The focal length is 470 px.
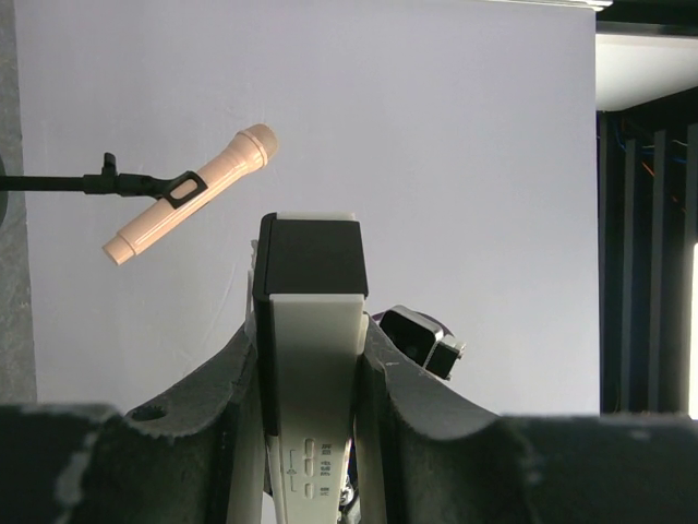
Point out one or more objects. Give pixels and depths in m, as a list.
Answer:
- microphone (221, 173): 0.521 m
- remote control (313, 328): 0.096 m

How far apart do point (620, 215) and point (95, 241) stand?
2.29m

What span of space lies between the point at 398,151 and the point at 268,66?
9.85 inches

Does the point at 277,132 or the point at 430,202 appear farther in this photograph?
the point at 430,202

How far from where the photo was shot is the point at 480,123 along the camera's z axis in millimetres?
825

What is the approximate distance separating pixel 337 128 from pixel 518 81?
33.8 cm

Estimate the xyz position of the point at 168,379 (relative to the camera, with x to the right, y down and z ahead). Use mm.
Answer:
(-282, 183, 714)

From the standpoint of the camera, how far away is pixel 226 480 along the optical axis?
0.204 feet

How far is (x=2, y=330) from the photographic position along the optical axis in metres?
0.52

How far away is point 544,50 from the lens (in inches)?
33.42

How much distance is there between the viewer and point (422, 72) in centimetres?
79.6

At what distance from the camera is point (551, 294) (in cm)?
87.0

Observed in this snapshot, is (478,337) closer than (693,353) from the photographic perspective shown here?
Yes

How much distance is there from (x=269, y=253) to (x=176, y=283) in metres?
0.66

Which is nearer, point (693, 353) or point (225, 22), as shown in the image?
point (225, 22)

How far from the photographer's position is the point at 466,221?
0.82 metres

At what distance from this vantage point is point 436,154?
808 millimetres

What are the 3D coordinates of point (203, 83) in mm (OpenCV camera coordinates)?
(-226, -276, 712)
